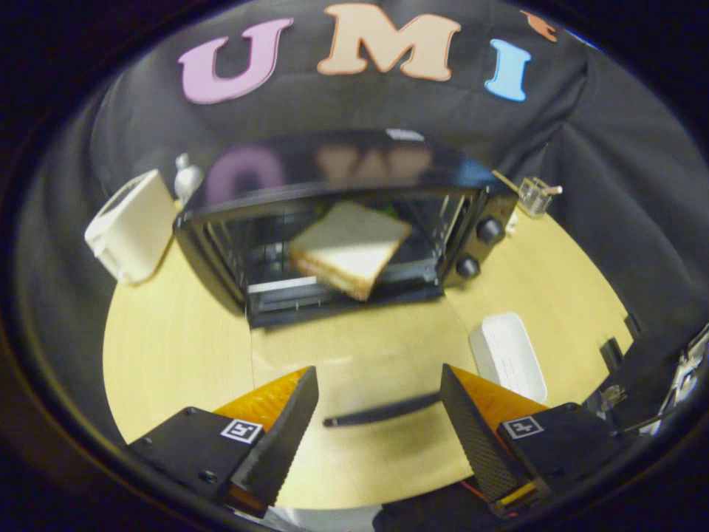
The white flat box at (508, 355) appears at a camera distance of 9 inches.
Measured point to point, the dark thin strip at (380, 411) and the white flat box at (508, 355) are 7 inches apart.
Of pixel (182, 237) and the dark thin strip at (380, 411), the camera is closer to pixel (182, 237).
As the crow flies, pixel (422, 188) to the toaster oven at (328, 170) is 3 inches.
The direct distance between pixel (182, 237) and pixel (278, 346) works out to 8 inches.
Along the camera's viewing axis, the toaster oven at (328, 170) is 8 inches out.
